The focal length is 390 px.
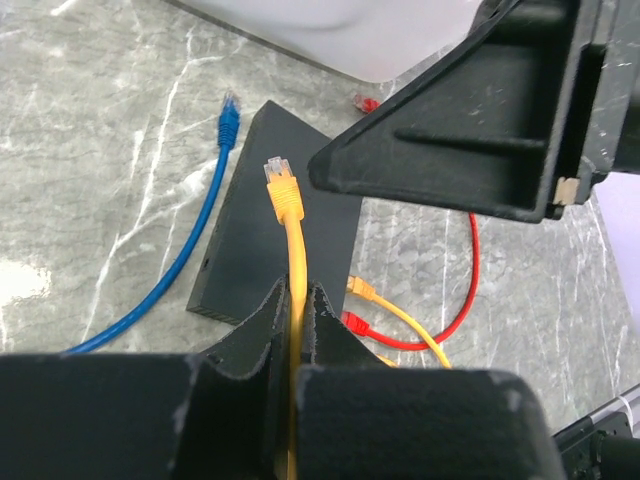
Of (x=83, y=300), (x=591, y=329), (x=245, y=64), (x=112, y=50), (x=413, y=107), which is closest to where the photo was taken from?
(x=413, y=107)

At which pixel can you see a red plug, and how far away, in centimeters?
(358,322), 29.5 centimeters

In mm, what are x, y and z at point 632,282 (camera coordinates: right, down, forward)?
(533, 68, 657)

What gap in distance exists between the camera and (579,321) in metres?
0.532

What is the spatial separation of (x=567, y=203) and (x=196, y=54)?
268 millimetres

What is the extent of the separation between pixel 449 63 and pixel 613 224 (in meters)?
0.724

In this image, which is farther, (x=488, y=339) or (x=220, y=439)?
(x=488, y=339)

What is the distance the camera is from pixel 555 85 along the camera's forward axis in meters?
0.120

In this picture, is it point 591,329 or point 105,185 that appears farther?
point 591,329

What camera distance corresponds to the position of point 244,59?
31.3 centimetres

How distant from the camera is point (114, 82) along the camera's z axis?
0.250 metres

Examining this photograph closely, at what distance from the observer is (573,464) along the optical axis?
1.388 ft

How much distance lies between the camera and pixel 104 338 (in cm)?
20.8

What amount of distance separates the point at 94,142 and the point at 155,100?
0.052m

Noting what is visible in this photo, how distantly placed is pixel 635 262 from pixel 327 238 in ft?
2.116

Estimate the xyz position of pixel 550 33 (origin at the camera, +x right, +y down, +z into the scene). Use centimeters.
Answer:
(7.3, -6.5, 12.1)

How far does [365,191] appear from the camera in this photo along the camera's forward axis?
144 mm

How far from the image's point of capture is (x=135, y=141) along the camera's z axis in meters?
0.249
